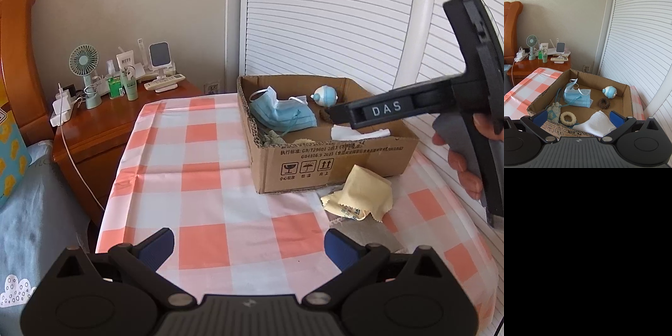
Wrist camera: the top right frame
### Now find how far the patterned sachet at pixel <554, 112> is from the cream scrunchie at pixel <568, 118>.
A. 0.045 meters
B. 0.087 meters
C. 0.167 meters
A

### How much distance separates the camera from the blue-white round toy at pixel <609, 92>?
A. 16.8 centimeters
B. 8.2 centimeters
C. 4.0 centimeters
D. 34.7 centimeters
D

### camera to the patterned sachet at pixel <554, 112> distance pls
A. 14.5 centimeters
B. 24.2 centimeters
B

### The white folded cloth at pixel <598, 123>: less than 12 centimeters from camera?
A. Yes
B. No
B

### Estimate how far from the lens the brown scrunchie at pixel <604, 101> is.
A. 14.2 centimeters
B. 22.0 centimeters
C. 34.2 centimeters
C

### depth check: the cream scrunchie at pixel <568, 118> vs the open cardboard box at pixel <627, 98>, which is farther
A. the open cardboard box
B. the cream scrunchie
A

